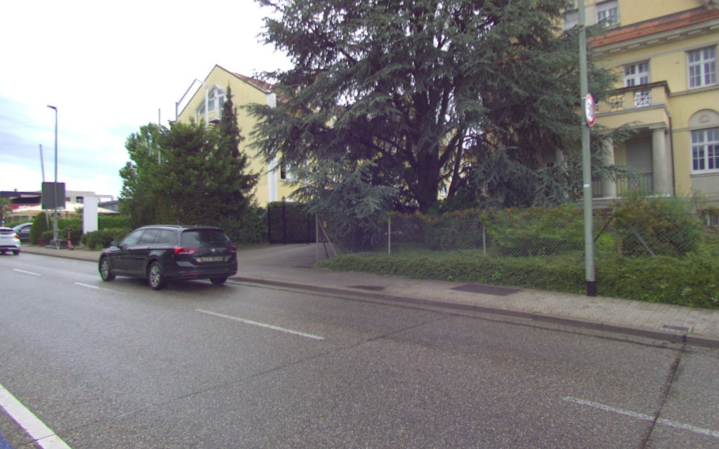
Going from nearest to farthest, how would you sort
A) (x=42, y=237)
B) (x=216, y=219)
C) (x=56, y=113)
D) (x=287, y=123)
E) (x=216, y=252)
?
(x=216, y=252) → (x=287, y=123) → (x=216, y=219) → (x=56, y=113) → (x=42, y=237)

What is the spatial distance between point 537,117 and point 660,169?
879cm

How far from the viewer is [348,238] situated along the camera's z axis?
50.4ft

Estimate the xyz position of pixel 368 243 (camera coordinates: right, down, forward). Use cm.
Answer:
(30, 61, 1582)

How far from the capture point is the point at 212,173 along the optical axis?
20.3 m

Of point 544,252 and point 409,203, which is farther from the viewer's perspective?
point 409,203

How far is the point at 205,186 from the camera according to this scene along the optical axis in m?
20.0

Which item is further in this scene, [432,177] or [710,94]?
[710,94]

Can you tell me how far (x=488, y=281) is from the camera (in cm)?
1019

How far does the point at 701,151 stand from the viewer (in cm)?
1905

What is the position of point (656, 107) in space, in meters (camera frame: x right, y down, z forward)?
(11.42, -4.40, 17.74)

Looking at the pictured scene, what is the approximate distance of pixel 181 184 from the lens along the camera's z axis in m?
19.6

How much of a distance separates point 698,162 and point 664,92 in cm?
374

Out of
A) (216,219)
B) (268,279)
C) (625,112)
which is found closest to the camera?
(268,279)

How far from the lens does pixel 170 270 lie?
9.86m

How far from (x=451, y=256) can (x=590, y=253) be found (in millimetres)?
3226

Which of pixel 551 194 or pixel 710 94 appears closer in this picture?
pixel 551 194

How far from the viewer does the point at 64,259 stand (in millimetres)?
21755

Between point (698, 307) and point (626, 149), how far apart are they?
14924mm

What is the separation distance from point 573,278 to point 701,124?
14.6 meters

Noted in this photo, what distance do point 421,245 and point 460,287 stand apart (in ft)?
18.0

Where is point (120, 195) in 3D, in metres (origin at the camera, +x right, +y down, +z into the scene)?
(-23.98, -2.82, 45.71)

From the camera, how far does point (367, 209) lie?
1226 centimetres
